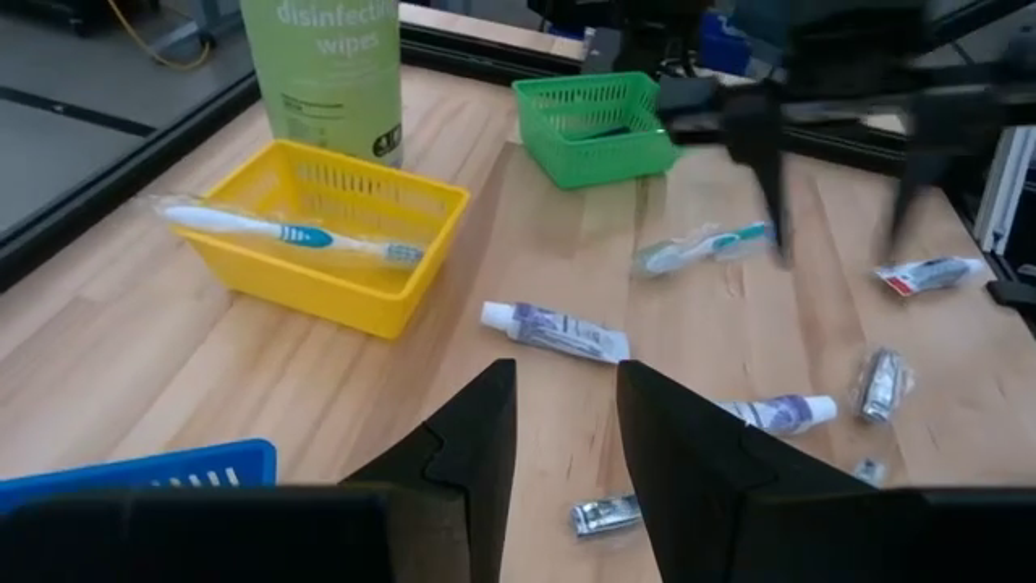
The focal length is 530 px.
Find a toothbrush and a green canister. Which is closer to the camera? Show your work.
Toothbrush: pixel (206, 219), depth ≈ 30.4 cm
Green canister: pixel (326, 41), depth ≈ 35.2 cm
Depths: 30.4 < 35.2
Answer: toothbrush
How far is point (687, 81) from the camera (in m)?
0.278
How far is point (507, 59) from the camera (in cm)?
63.0
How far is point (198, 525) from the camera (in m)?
0.035
